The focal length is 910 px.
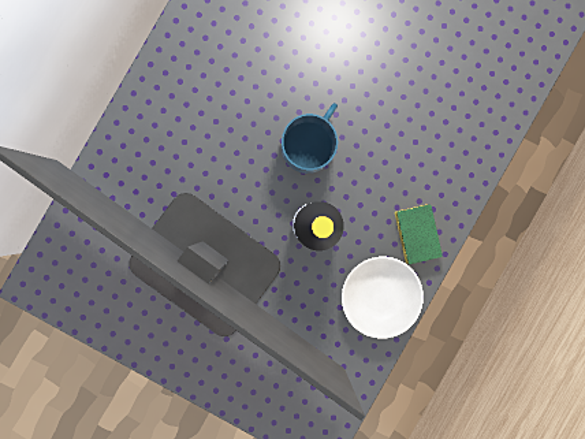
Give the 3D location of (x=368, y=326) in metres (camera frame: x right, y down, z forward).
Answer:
(0.131, 0.185, 1.563)

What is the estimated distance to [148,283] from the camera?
1.568 m

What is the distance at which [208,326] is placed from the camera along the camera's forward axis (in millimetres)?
1570

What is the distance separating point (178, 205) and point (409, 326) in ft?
1.459

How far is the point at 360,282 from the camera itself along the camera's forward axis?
157.6cm

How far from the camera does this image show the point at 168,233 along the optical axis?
5.144 ft

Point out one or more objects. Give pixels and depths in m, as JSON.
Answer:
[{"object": "mug", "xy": [309, 141], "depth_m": 1.577}, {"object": "sponge", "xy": [418, 234], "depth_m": 1.547}, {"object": "bottle", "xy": [317, 226], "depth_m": 1.281}, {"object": "bowl", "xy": [382, 297], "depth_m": 1.581}]

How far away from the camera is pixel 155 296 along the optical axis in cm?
157.8

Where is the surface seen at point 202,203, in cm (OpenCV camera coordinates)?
(-15.3, -2.8, 156.9)

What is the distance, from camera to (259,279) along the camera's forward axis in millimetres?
1571

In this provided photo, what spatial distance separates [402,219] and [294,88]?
294 millimetres

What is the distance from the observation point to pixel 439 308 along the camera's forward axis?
2245 millimetres

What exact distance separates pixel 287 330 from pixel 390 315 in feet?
0.718

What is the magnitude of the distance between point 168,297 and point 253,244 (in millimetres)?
170

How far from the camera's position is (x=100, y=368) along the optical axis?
2.232 meters
